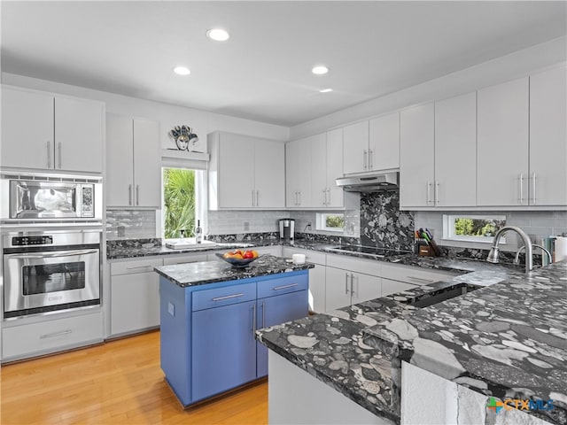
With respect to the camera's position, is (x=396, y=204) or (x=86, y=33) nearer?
(x=86, y=33)

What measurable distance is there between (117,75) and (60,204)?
53.0 inches

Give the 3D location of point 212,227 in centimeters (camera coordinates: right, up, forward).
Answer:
(-99, -22, 458)

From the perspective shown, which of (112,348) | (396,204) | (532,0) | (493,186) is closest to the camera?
(532,0)

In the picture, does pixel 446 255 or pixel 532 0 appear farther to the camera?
pixel 446 255

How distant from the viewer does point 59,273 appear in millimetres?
3043

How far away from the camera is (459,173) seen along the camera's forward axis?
293 cm

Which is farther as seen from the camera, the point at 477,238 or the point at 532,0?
the point at 477,238

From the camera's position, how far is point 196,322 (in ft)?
7.06

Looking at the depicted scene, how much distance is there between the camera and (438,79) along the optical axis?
3.33m

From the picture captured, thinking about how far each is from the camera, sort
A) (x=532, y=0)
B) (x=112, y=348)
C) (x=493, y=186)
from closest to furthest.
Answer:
(x=532, y=0) < (x=493, y=186) < (x=112, y=348)

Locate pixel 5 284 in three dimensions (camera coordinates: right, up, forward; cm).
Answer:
(-236, -61, 280)

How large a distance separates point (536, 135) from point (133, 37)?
3.13m

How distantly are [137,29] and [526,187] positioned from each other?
3136mm

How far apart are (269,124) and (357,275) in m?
2.82

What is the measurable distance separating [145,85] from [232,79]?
0.96m

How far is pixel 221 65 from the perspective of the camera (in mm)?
3023

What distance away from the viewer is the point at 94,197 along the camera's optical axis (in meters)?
3.24

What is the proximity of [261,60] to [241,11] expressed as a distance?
75cm

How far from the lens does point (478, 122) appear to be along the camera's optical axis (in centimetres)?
280

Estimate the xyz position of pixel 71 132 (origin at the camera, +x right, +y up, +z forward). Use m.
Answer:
(-2.01, 0.76, 3.13)

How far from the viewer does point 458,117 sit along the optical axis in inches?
115

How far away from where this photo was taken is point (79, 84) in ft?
11.4
